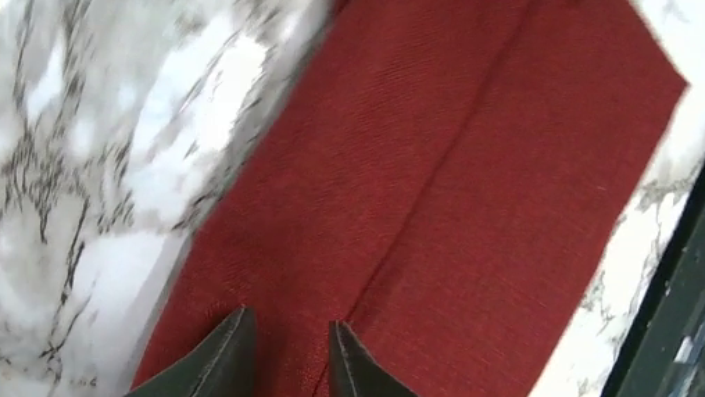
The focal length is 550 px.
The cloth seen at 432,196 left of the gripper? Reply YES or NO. NO
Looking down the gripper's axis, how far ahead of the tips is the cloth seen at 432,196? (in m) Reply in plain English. The remaining forward travel before the fingers are even with the cloth seen at 432,196 is 0.058 m.
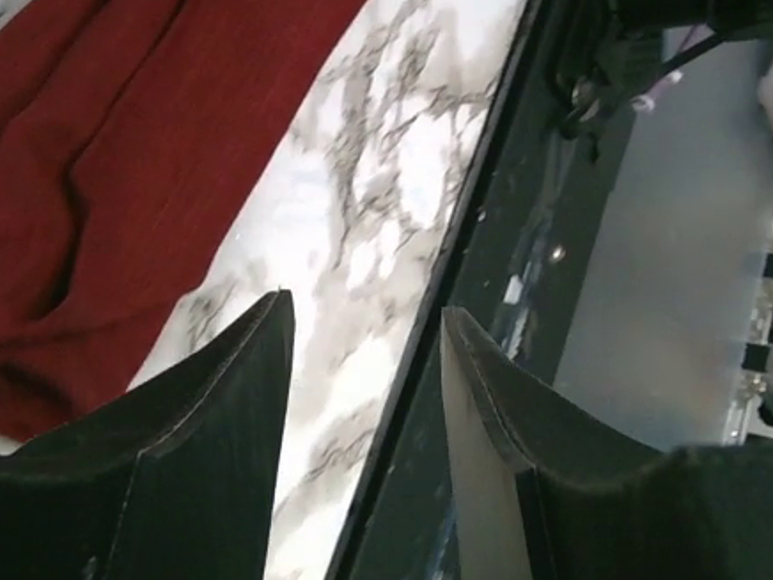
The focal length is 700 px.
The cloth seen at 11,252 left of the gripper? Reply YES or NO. YES
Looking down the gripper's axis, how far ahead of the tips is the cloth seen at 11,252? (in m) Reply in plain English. The remaining forward travel before the fingers are even with the cloth seen at 11,252 is 0.028 m.
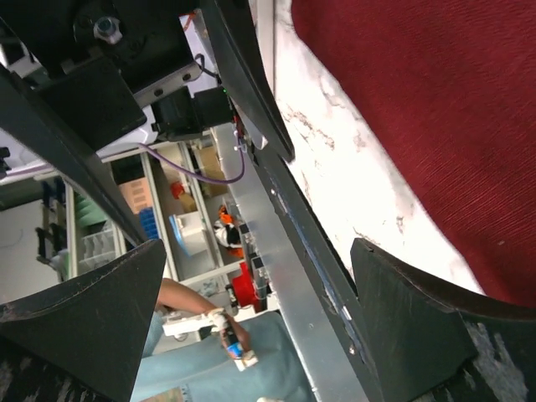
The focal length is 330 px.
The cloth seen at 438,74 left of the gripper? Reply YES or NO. NO
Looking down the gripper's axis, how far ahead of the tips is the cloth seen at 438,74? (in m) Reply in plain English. The remaining forward travel before the fingers are even with the cloth seen at 438,74 is 0.045 m.
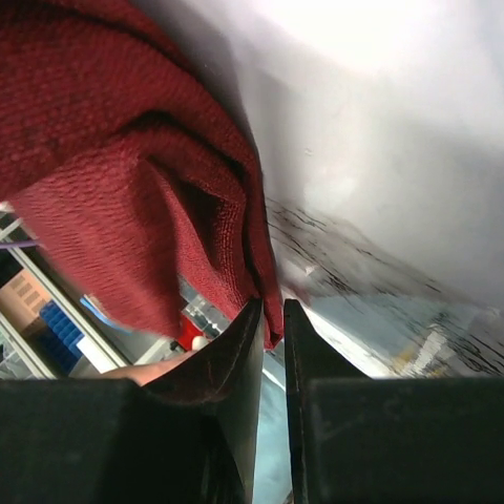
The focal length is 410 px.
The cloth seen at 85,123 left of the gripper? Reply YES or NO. YES
